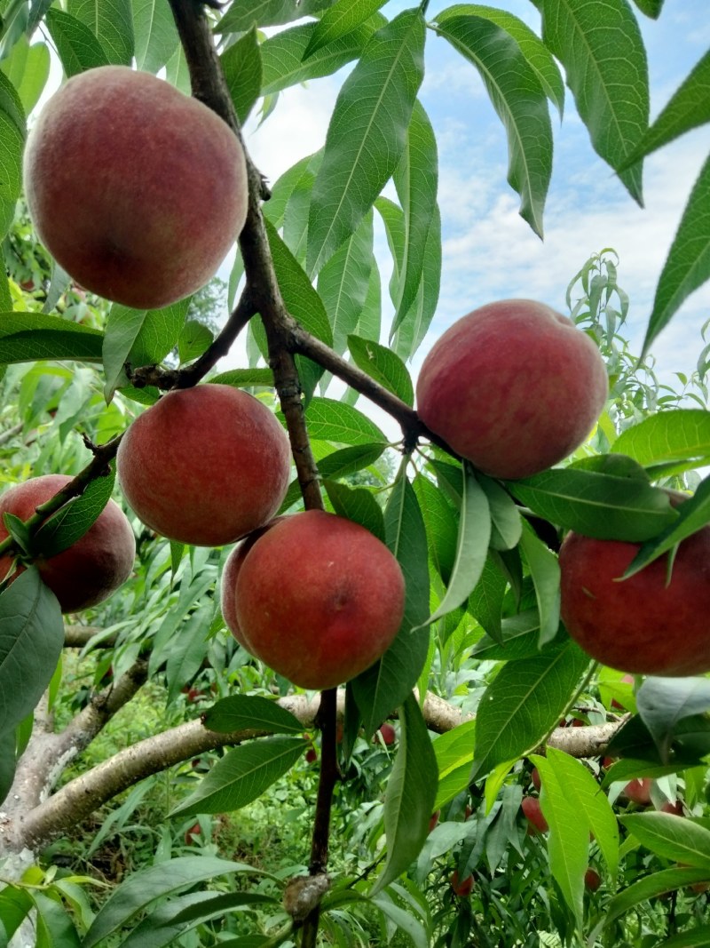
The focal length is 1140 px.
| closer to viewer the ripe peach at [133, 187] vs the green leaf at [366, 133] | the ripe peach |
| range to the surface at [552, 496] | 37.9 cm |
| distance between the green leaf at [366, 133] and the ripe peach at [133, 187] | 13.2 cm |
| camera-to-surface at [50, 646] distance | 41.3 cm |
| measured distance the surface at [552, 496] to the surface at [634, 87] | 14.8 cm |
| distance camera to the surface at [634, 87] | 39.9 cm |
